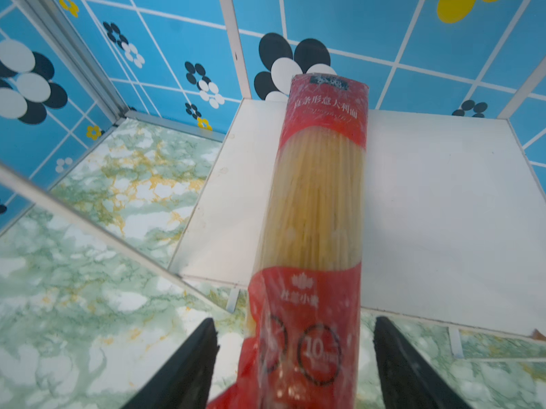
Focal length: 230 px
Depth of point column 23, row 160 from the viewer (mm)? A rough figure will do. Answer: 493
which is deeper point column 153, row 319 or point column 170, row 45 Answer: point column 170, row 45
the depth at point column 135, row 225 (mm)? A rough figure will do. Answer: 403
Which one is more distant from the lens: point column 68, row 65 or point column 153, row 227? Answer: point column 68, row 65
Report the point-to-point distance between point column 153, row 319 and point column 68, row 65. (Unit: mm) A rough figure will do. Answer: 516
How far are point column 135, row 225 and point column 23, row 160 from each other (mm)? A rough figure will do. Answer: 293
